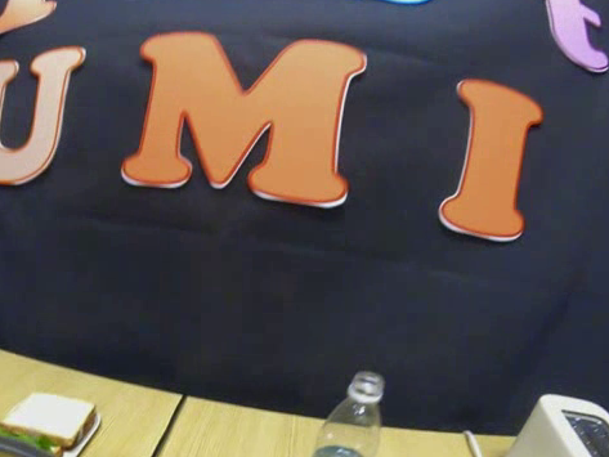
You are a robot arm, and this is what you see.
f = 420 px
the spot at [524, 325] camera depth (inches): 24.6
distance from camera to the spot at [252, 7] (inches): 22.1
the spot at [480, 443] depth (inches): 21.5
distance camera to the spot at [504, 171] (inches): 23.3
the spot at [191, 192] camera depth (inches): 23.1
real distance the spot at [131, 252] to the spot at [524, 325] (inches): 26.1
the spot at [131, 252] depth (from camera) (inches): 23.3
